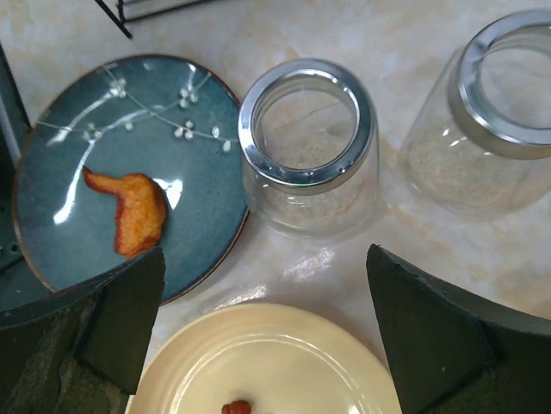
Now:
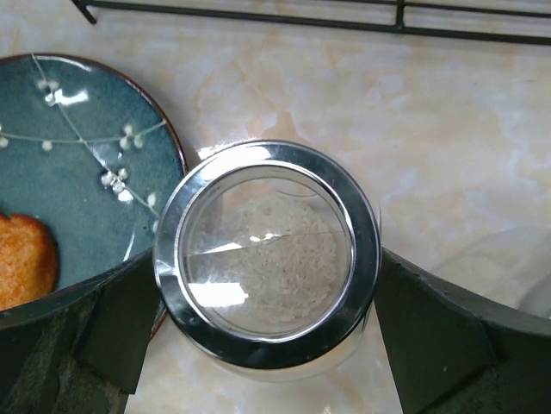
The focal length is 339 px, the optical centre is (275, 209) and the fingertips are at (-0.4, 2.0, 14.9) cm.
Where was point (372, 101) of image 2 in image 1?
[348, 17]
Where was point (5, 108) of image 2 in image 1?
[93, 110]
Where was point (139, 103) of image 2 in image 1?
[187, 70]
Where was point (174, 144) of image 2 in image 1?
[221, 86]
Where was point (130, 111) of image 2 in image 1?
[182, 78]
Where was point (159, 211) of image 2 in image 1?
[225, 136]
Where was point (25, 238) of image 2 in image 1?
[139, 183]
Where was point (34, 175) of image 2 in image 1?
[126, 149]
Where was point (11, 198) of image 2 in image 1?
[115, 170]
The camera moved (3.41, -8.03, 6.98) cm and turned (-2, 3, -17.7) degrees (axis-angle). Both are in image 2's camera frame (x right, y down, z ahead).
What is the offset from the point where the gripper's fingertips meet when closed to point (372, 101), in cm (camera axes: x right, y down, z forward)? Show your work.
In image 1: (348, 17)
Lens distortion: small
Corrected for the turn = (348, 17) rotated by (2, -3, 17.7) degrees = (388, 33)
Disparity in y = 33 - 101 = -68 px
Pixels from centre = 33 - 209 = -176 px
Depth = (focal length × move down - pixels from centre × move ahead) / disparity = (339 × (-8.03) - (-176) × 6.98) / (-68) = (-2722.17 - (-1228.48)) / (-68) = -1493.69 / (-68) = 22.0 cm
Right of the camera = (x - centre x) × depth / focal length = (372 - 275) × 22.0 / 339 = 6.3 cm
Down from the camera = (y - centre y) × depth / focal length = (101 - 209) × 22.0 / 339 = -7.0 cm
From the fingertips = (right, down, depth) - fingertips = (6.3, -7.0, 22.0) - (-0.4, 2.0, 14.9) = (6.7, -9.0, 7.1) cm
Between the fingers? no
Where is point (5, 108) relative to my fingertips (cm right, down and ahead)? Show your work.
In image 1: (93, 110)
Lens distortion: small
Corrected for the turn = (93, 110) rotated by (2, -3, 17.7) degrees = (110, 38)
Disparity in x = 110 - 5 = 105 px
Pixels from centre = 110 - 275 = -165 px
Depth = (focal length × move right - pixels from centre × move ahead) / disparity = (339 × 3.41 - (-165) × 6.98) / 105 = (1155.99 - (-1151.7)) / 105 = 2307.69 / 105 = 22.0 cm
Right of the camera ≈ -17.8 cm
Down from the camera ≈ -6.7 cm
From the fingertips = (right, down, depth) - fingertips = (-17.8, -6.7, 22.0) - (-0.4, 2.0, 14.9) = (-17.4, -8.7, 7.1) cm
Between the fingers? no
